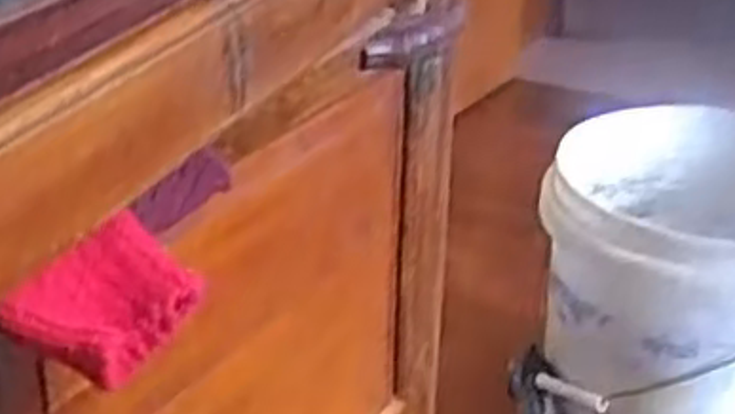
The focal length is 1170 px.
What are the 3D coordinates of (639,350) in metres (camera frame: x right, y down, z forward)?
(0.231, 0.122, 1.002)

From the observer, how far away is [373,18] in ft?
1.802

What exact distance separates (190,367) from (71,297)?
5.35 inches

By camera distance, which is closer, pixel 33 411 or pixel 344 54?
pixel 33 411

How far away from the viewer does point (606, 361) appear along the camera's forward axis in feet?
3.366

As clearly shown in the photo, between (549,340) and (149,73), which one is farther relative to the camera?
(549,340)

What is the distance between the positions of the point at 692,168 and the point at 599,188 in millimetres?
104

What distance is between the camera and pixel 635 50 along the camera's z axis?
193.4 centimetres

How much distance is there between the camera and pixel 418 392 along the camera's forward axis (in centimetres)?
71.8

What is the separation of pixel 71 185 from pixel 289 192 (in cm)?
19.1

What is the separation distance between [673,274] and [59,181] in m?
0.683

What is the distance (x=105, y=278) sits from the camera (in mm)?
378

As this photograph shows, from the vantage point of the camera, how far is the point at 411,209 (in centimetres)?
65.8

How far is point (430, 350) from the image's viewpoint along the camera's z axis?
71.6cm

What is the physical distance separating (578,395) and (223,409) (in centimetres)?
58.7

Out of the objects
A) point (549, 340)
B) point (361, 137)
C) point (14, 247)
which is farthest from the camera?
point (549, 340)

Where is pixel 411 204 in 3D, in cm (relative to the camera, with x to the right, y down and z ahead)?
(2.4, -0.1, 65.5)

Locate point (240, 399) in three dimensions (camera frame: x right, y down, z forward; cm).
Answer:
(-6.0, 9.0, 54.4)

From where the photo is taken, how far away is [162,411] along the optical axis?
0.490 metres

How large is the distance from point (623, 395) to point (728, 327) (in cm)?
12.3

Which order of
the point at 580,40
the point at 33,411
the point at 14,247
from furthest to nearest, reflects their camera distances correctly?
1. the point at 580,40
2. the point at 33,411
3. the point at 14,247

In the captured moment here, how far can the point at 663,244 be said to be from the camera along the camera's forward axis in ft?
3.195

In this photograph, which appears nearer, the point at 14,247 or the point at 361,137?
the point at 14,247
